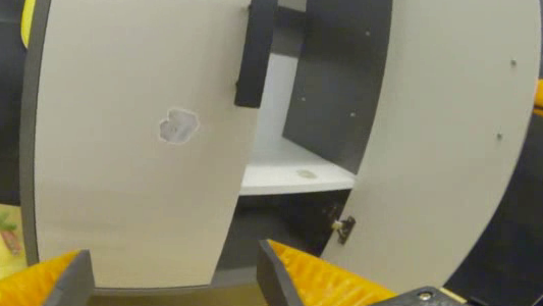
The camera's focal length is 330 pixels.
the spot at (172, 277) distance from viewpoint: 452 mm
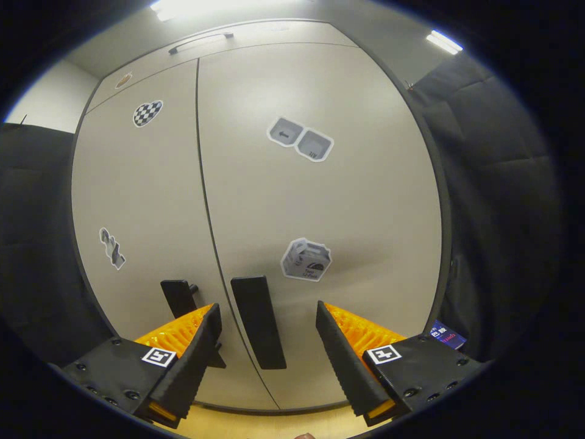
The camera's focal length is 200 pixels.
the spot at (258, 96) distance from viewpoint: 173 mm
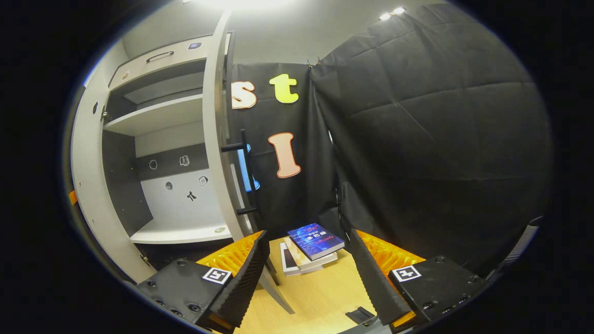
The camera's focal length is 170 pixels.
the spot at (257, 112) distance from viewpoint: 957 mm
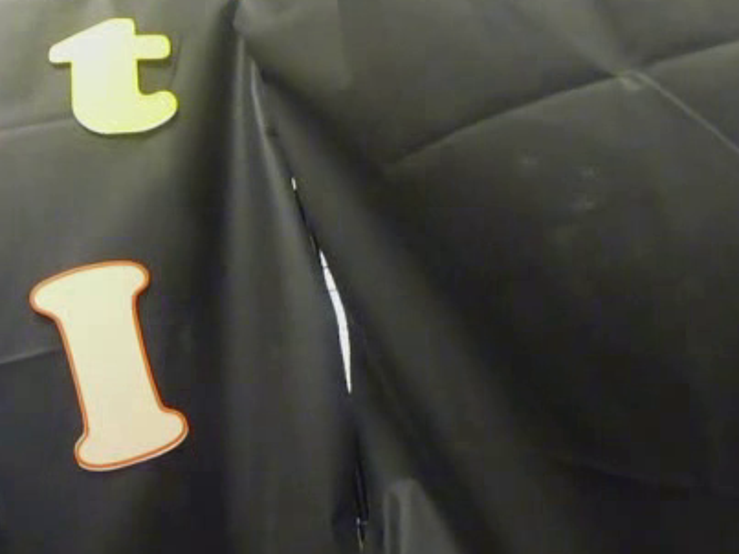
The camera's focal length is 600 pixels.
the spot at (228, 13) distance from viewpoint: 1004 mm
